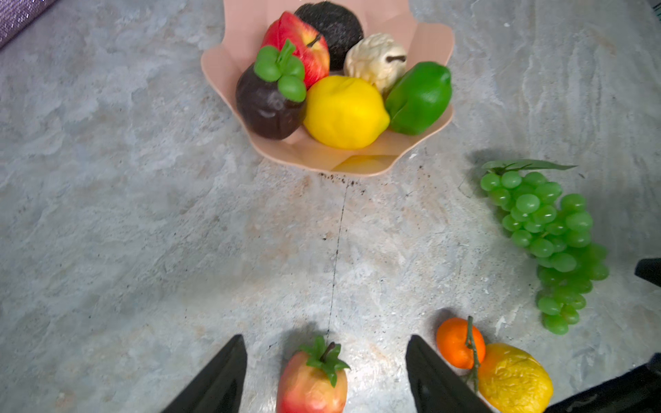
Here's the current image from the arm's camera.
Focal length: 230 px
Prompt: Left or right: which way must the jaws travel to line up with the pink scalloped fruit bowl at pixel (357, 166)? Use a full sentence.
Response: For alignment with the pink scalloped fruit bowl at pixel (357, 166), the direction of travel is right.

Prompt: If the gripper moves 23 centimetres in the direction it points, is it still short of the pink scalloped fruit bowl at pixel (357, 166), or not? (Y/N)
Response: N

Prompt: In the picture from the camera on the wrist, what's the up/down difference between the strawberry at pixel (311, 384) and the gripper's direction line? Use a full sentence.
Response: Aligning the fingers with the strawberry at pixel (311, 384), as seen in the wrist camera, takes a vertical move of 10.6 centimetres down.

